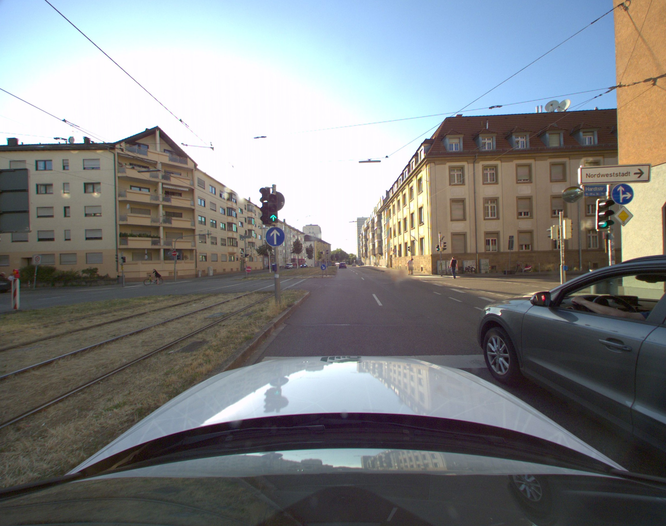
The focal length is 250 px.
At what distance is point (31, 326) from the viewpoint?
632 cm

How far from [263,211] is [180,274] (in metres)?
31.3

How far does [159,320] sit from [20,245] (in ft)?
131

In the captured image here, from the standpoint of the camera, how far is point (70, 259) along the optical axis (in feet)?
97.3

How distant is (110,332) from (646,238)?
15.2 m

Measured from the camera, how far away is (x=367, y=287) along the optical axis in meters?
14.2

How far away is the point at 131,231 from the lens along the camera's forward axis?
30854mm

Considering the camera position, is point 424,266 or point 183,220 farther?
point 183,220

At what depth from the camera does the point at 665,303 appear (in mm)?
1654

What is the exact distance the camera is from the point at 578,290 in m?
2.78

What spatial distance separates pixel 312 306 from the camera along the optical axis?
27.9 ft

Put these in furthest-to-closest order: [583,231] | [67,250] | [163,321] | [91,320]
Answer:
[67,250] → [583,231] → [91,320] → [163,321]

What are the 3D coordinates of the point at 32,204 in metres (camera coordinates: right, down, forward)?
(-8.83, -1.62, 7.21)

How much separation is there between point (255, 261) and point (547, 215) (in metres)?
53.9

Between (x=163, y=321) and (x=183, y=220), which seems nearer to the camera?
(x=163, y=321)

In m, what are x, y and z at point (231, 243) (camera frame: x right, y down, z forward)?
(-19.67, -3.38, 46.35)

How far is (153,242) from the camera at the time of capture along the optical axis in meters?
30.7

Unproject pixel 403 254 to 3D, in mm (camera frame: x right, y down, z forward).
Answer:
(9400, -979, 35494)

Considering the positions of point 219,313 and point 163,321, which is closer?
point 163,321

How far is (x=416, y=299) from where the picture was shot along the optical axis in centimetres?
971

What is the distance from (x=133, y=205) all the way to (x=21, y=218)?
2943 cm

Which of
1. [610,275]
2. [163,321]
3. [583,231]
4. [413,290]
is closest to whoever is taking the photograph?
[610,275]

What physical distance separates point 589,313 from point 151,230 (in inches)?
1583
